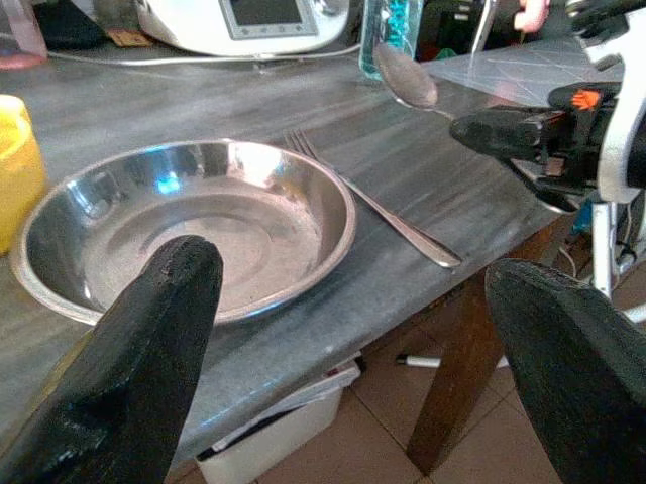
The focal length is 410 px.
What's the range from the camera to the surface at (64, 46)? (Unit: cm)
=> Roughly 52.4 centimetres
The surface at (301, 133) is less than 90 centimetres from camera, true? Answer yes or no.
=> Yes
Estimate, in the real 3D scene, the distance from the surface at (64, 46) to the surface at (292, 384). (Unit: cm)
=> Roughly 57.0 centimetres
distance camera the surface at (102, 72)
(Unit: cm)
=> Roughly 47.4 centimetres
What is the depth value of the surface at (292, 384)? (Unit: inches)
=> Roughly 7.0 inches
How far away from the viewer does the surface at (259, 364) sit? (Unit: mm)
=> Roughly 177 millimetres
